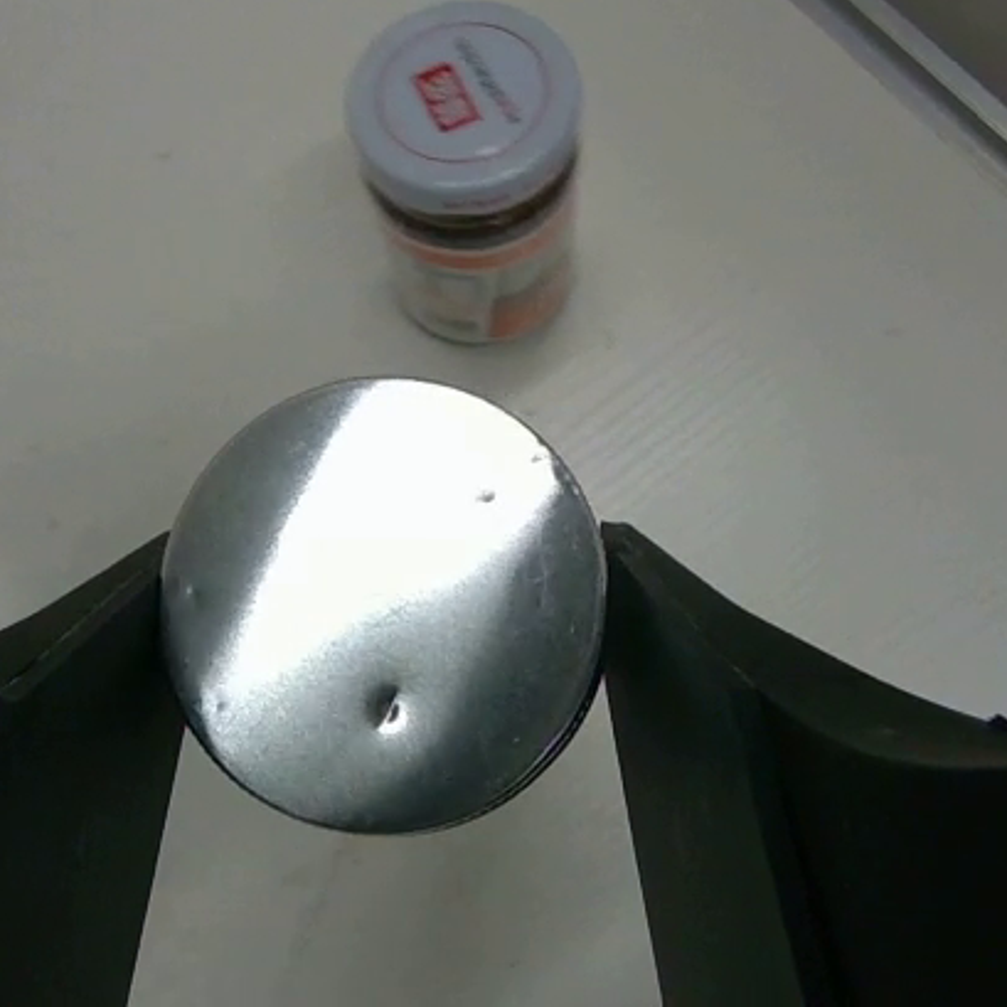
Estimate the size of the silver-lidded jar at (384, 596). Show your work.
True size: about 5.4 cm
Opposite edges: (384, 380), (384, 830)
Apparent size = 830 - 380 = 450 px
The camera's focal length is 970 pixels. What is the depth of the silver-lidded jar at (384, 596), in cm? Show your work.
Depth = focal length * true size / apparent size = 970 * 5.4 / 450 = 11.6 cm
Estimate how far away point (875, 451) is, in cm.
30.4
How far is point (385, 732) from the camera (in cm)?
11.0
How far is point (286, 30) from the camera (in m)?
0.388
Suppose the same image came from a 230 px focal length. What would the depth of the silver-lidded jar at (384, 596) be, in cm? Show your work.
Depth = focal length * true size / apparent size = 230 * 5.4 / 450 = 2.8 cm
